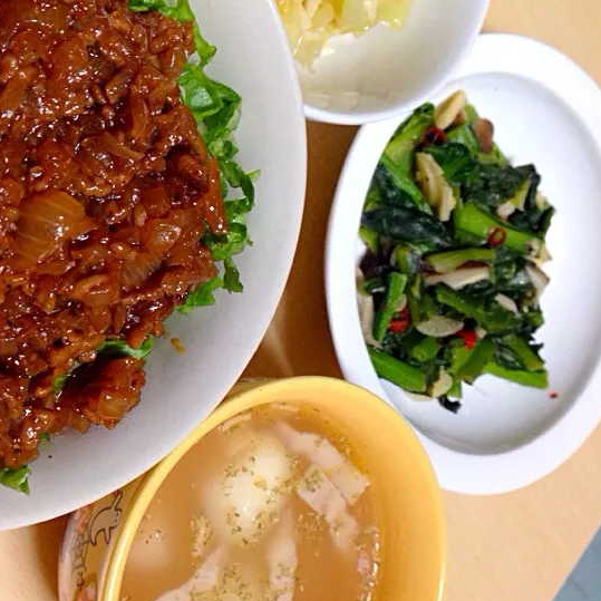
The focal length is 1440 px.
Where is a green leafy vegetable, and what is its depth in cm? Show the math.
Pixel: (454, 262)
Edges: (443, 104), (458, 407)
Apparent size = √((458 - 443)² + (407 - 104)²) = 303 px
True size ≈ 9.7 cm
Depth = focal length · true size / apparent size = 1440 · 9.7 / 303 = 46.1 cm
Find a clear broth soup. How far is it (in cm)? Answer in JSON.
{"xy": [249, 577], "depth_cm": 41.1}
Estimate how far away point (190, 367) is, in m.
0.347
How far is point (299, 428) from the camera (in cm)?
41.5
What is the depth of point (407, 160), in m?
0.452
